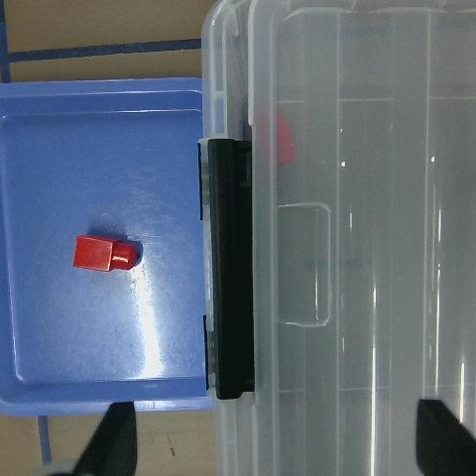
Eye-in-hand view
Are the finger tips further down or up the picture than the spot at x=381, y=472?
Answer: The finger tips are further up in the picture.
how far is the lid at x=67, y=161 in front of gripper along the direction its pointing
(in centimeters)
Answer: 32.9 centimeters along the approach axis.
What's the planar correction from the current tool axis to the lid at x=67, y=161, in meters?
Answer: Move the gripper 0.195 meters to the left and 0.105 meters up.
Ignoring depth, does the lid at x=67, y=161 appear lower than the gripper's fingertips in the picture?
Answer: No.
